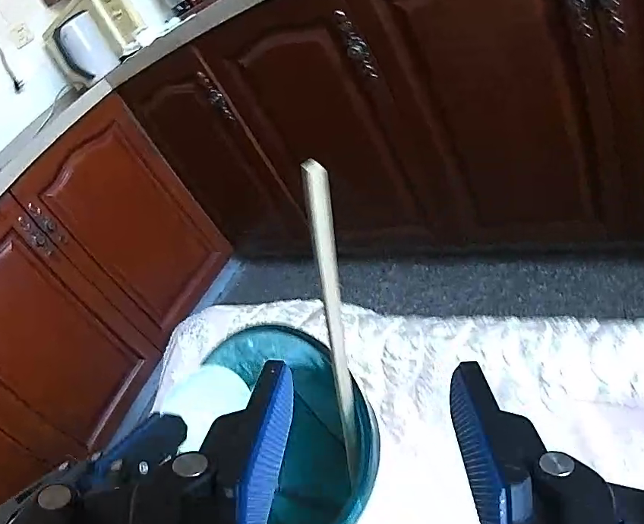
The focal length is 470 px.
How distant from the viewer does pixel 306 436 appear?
25.3 centimetres

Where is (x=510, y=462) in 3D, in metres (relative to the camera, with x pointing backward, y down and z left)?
(-0.076, 0.037, -0.034)

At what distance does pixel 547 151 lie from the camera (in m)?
0.778

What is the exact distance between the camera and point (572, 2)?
55.2cm

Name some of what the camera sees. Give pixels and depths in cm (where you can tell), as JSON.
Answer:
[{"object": "cup", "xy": [310, 467]}, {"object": "thin white utensil", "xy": [206, 392], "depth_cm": 22.9}, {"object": "chopstick", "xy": [333, 311]}]

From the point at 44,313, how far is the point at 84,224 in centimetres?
26.4

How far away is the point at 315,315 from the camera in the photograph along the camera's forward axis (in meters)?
0.377

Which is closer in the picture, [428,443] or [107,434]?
[428,443]

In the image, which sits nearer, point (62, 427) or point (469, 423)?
point (469, 423)

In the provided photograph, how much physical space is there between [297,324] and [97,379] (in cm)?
106.1

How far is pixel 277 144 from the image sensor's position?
1.096m

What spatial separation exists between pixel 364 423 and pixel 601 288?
0.894 metres

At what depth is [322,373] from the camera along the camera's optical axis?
0.776ft

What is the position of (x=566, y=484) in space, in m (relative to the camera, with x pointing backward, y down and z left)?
(-0.067, 0.039, -0.042)

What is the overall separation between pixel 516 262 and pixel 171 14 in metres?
1.238

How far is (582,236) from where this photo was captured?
882 millimetres

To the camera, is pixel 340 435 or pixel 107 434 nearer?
pixel 340 435

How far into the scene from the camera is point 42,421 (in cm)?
105.2
